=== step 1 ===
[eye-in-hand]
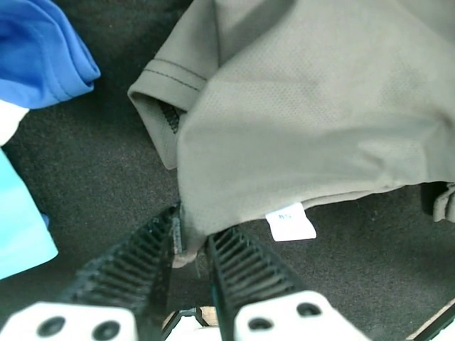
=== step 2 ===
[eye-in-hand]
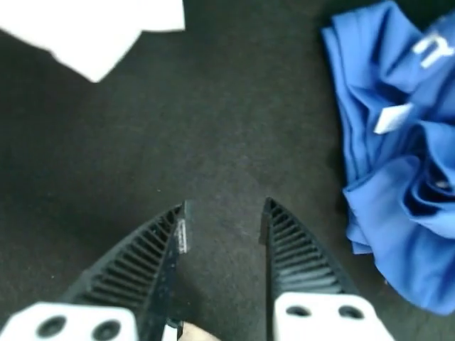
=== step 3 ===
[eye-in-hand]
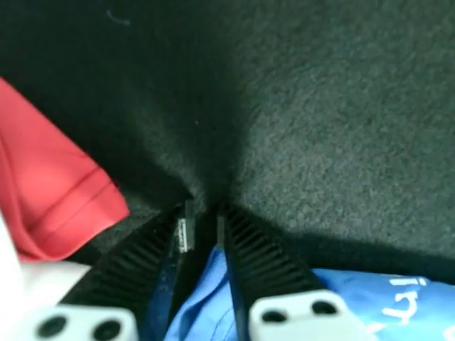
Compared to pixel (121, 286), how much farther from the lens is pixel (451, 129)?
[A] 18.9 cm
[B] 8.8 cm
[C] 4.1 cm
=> [C]
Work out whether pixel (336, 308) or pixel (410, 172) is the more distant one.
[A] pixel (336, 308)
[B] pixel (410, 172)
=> [B]
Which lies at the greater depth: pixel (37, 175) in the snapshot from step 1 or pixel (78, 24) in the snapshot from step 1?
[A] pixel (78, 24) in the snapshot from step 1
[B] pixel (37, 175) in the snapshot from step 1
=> [B]
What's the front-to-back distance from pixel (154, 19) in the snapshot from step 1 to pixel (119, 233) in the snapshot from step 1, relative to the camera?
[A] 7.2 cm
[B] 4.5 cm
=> [B]
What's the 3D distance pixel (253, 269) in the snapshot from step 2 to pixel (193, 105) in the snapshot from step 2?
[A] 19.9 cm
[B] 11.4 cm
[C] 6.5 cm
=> [B]
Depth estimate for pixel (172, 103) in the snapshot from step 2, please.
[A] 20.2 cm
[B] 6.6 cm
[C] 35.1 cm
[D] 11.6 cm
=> [A]
